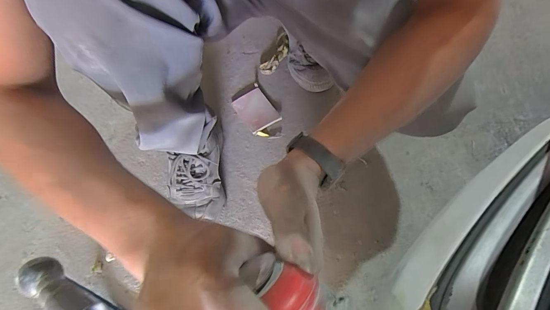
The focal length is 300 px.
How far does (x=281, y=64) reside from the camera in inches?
27.59

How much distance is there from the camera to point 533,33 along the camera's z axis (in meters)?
0.683

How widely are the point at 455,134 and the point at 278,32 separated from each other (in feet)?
1.528

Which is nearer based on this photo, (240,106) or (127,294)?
(127,294)

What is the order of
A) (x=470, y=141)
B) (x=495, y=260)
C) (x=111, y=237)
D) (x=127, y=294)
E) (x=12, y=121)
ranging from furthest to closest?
(x=470, y=141), (x=127, y=294), (x=12, y=121), (x=111, y=237), (x=495, y=260)

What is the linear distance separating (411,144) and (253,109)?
334 mm

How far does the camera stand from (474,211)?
0.248 meters

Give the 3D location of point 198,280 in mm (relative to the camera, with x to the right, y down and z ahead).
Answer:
(-40, 67, 161)

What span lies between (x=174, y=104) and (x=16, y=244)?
50.5 centimetres

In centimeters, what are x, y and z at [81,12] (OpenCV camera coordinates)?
(-14.2, -10.4, 22.1)

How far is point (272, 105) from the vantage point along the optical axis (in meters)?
0.665

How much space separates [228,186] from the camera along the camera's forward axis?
0.605 metres

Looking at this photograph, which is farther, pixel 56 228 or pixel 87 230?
pixel 56 228

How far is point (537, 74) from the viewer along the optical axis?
2.116ft

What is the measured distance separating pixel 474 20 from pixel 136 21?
0.951 ft

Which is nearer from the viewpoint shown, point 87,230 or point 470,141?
point 87,230

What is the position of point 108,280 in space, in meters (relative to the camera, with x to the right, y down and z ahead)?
(-0.299, 0.225, 0.544)

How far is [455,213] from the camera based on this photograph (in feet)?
0.857

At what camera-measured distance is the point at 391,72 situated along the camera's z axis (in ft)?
0.950

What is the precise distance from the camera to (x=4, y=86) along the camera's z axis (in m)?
0.270

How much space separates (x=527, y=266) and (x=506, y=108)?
2.028 feet

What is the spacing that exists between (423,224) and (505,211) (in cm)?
34.5

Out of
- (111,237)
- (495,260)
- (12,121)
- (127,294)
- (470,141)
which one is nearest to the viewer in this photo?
(495,260)
